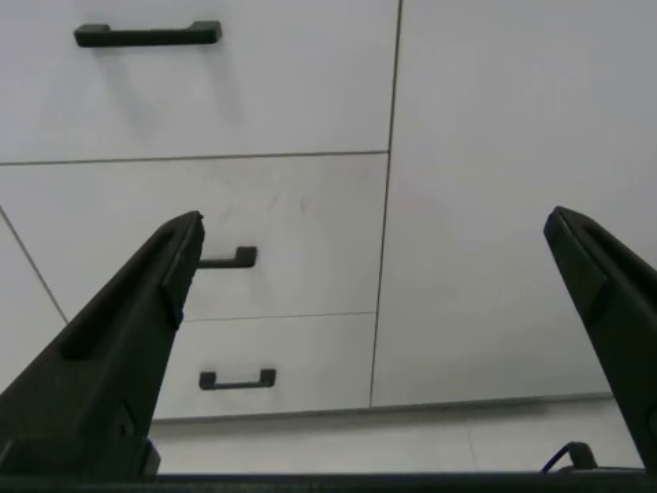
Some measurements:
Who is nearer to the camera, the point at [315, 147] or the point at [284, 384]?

The point at [315, 147]

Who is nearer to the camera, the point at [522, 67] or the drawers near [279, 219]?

The point at [522, 67]

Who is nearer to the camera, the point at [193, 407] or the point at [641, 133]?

The point at [641, 133]

